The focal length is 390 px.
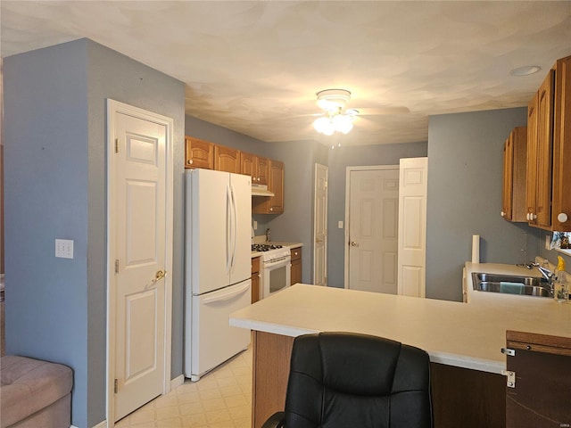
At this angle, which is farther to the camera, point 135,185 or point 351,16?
point 135,185

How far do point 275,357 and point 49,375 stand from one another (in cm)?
133

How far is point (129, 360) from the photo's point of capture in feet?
8.46

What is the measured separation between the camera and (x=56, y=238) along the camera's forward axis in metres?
2.37

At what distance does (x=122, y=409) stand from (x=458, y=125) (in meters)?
3.79

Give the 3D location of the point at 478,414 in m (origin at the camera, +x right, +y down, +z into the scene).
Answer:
(0.87, 0.90, 1.73)

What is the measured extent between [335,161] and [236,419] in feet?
14.2

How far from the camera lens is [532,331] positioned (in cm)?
171

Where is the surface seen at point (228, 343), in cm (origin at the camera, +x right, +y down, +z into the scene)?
(-51, 118, 351)

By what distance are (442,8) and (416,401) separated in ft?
5.74

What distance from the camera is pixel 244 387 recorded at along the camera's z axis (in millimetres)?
3062

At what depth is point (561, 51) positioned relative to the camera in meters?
2.36

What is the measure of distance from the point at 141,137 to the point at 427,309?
6.89 ft

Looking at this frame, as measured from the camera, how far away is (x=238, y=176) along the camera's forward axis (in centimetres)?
359

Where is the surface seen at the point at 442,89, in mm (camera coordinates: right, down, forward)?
(1278, -1010, 3137)

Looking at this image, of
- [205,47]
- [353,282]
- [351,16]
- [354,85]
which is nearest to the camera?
[351,16]

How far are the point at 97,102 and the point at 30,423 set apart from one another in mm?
1865

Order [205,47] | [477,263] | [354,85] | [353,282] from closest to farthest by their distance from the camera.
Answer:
[205,47], [354,85], [477,263], [353,282]

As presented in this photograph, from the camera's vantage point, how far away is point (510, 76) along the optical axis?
2.81 m

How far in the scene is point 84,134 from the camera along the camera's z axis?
7.45ft

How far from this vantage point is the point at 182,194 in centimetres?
306

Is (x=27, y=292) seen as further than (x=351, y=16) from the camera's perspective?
Yes

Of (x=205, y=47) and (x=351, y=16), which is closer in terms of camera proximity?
(x=351, y=16)
